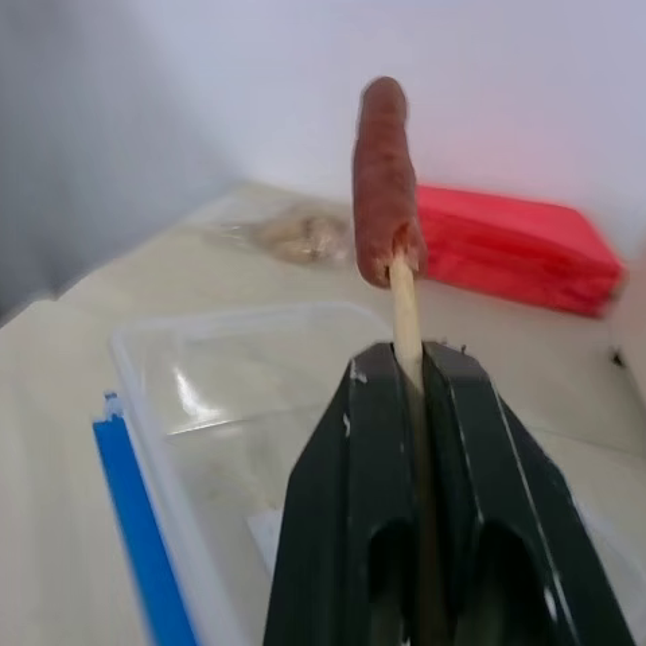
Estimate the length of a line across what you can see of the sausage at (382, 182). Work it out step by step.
Actual size: about 1.6 cm
Endpoints: (352, 186), (415, 178)
Size in the image = sqrt((415 - 352)^2 + (186 - 178)^2) = 64 px
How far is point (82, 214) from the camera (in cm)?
82.3
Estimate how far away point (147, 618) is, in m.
0.172
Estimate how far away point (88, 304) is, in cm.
35.5
